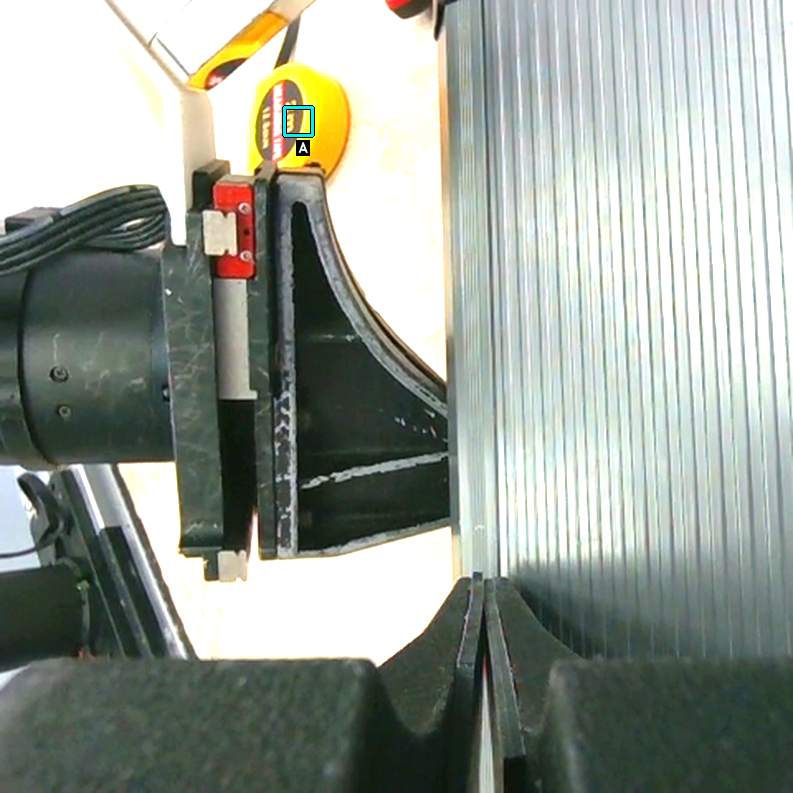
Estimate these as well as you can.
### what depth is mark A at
Around 13.0 inches

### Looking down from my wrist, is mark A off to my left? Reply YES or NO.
YES

